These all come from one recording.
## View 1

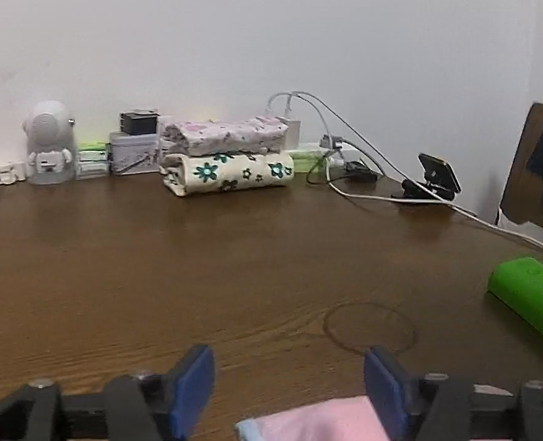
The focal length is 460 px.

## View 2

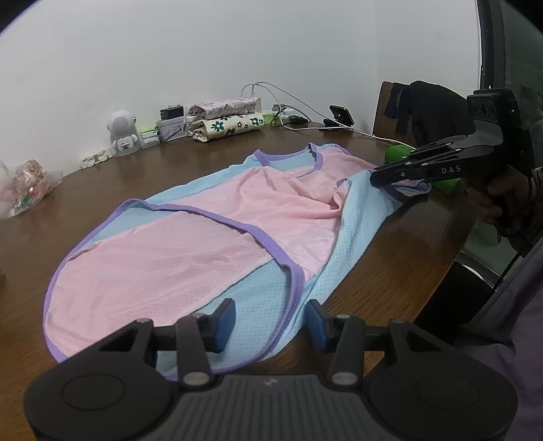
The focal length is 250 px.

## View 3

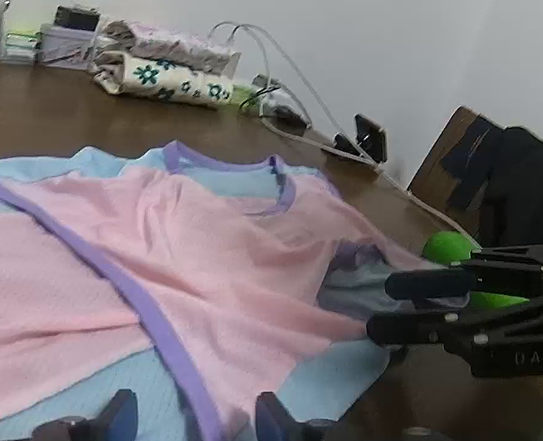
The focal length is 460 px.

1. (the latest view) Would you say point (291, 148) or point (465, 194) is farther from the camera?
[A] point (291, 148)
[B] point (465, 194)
[B] point (465, 194)
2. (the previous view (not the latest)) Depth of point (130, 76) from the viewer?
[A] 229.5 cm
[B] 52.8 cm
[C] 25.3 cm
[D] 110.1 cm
[B] 52.8 cm
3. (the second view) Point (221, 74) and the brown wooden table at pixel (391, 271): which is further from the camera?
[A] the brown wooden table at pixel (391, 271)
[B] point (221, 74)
[B] point (221, 74)
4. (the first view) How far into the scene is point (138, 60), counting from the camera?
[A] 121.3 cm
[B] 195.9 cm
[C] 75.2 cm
[C] 75.2 cm
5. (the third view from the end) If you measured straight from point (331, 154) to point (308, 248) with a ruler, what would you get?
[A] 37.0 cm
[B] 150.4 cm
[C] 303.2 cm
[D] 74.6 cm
[A] 37.0 cm
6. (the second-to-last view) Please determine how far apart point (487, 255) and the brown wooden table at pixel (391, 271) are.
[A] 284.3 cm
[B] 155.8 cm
[B] 155.8 cm
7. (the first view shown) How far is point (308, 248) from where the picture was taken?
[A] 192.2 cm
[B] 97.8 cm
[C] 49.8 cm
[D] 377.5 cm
[C] 49.8 cm
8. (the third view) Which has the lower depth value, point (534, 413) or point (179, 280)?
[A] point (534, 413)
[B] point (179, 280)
[B] point (179, 280)
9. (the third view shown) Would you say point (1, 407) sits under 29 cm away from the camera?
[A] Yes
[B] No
[A] Yes
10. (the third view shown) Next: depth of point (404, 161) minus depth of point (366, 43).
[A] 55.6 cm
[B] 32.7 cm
[B] 32.7 cm
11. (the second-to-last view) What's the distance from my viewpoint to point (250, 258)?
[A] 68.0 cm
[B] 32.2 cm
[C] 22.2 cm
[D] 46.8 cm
[C] 22.2 cm
